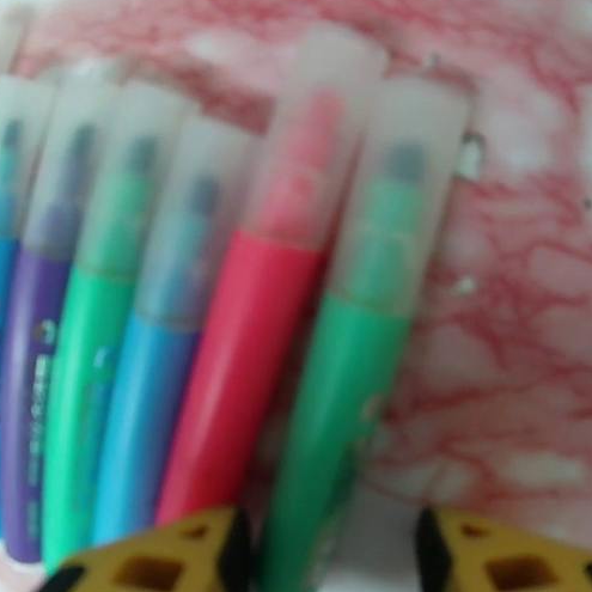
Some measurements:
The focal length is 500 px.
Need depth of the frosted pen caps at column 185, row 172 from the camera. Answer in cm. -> 8.4 centimetres.
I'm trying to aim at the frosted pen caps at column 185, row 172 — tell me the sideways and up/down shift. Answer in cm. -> 2.9 centimetres to the left / 6.4 centimetres up.
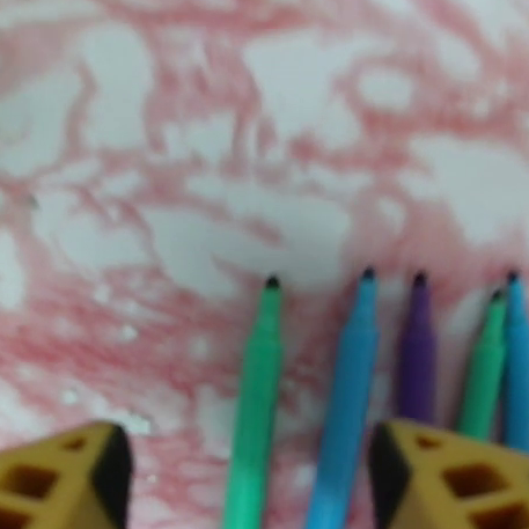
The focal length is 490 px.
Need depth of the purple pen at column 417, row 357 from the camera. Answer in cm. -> 17.8 centimetres.
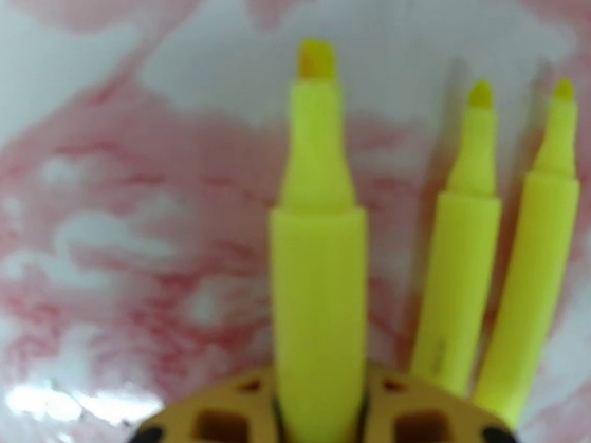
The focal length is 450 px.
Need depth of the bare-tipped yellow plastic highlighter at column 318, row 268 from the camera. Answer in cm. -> 6.6 centimetres.
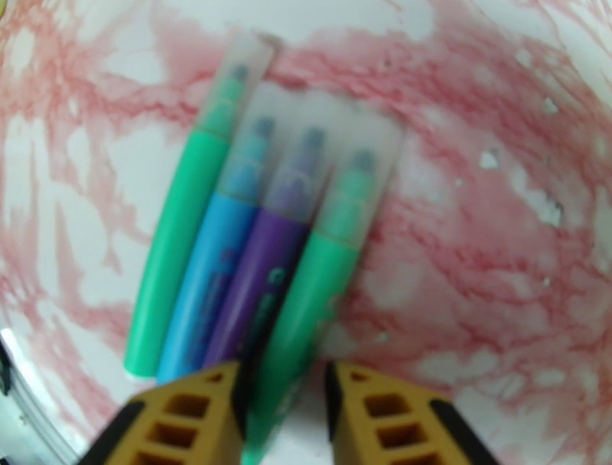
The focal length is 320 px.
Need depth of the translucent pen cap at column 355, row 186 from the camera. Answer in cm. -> 8.7 centimetres.
